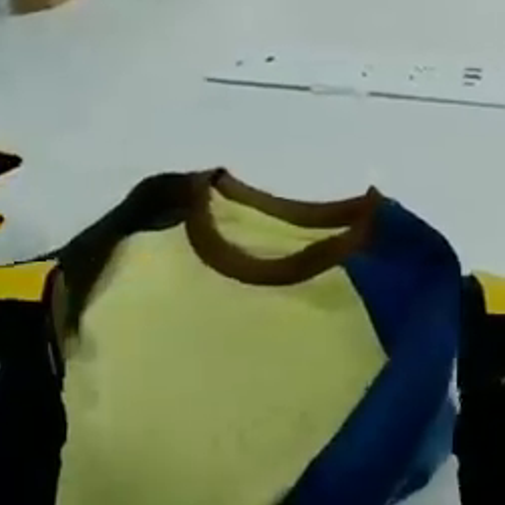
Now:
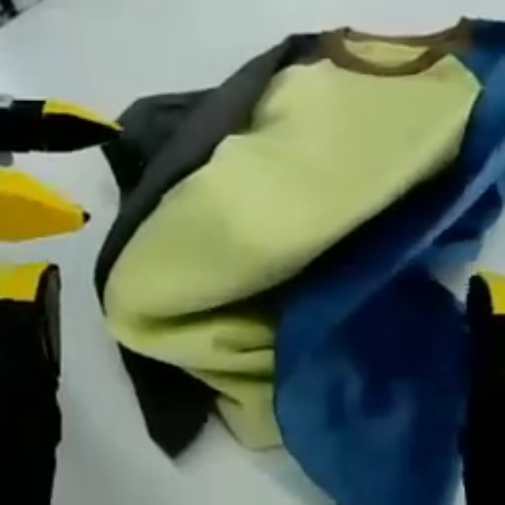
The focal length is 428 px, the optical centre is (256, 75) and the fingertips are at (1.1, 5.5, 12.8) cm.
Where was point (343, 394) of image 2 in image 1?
out of view
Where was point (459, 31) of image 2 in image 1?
[363, 207]
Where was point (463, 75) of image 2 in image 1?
[356, 311]
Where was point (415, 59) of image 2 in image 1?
[294, 254]
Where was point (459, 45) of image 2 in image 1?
[357, 237]
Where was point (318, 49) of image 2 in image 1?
[184, 198]
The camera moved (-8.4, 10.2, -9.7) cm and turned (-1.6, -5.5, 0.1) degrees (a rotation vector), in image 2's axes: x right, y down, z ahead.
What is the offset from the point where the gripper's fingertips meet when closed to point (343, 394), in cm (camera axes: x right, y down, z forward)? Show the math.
In image 1: out of view, so can't triangulate
Depth ≈ 11.4 cm
Right of the camera ≈ 3.0 cm
Down from the camera ≈ 10.9 cm
From the fingertips = (right, down, depth) - fingertips = (3.0, 10.9, 11.4) - (1.1, 5.5, 12.8) = (1.9, 5.4, -1.4) cm
Between the fingers? no
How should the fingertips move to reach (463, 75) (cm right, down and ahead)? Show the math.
In image 1: (356, 311)
Lens distortion: too large to triangulate
Depth ≈ 24.9 cm
Right of the camera ≈ 13.1 cm
Down from the camera ≈ 0.0 cm
From the fingertips = (right, down, depth) - fingertips = (13.1, 0.0, 24.9) - (1.1, 5.5, 12.8) = (12.0, -5.5, 12.1) cm
Between the fingers? no
